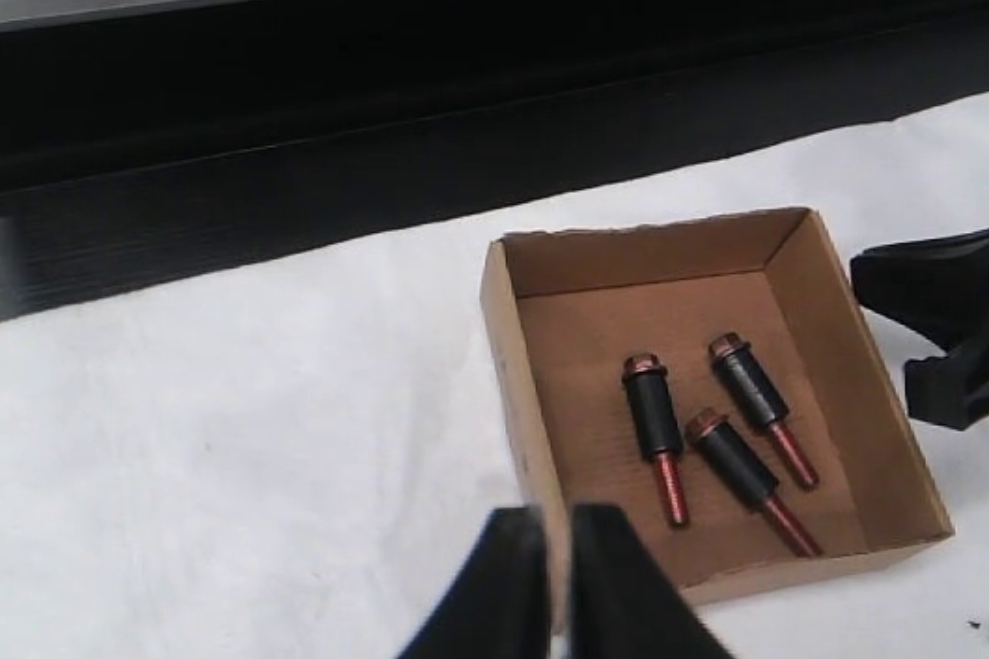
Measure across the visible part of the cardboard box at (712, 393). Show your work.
Physical size ≈ 15.4 cm
Opposite edges: (678, 225), (753, 593)
Size in pixels = sqrt((753 - 678)^2 + (593 - 225)^2) = 376 px
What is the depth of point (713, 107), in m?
0.52
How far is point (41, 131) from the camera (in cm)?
43.0
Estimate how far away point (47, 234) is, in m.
0.40
